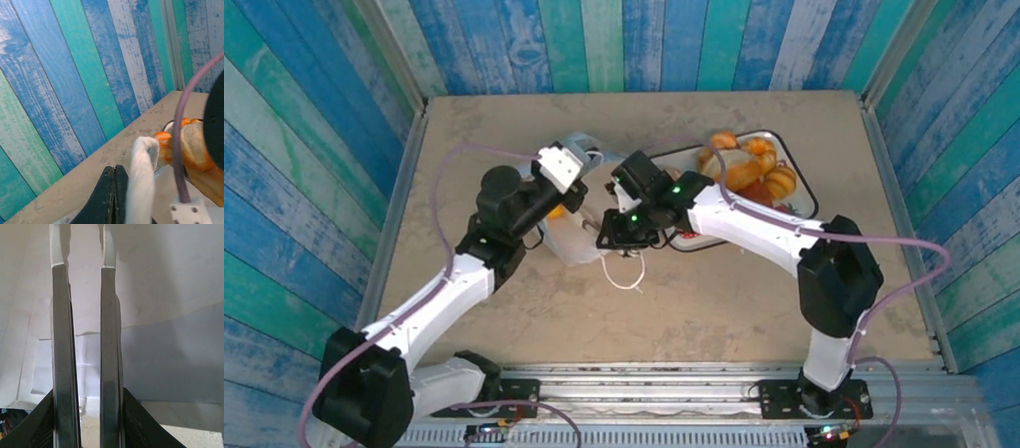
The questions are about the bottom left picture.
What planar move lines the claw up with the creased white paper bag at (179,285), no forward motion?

right 8.3 cm; up 3.6 cm

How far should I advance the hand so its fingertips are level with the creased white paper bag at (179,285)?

10.2 cm

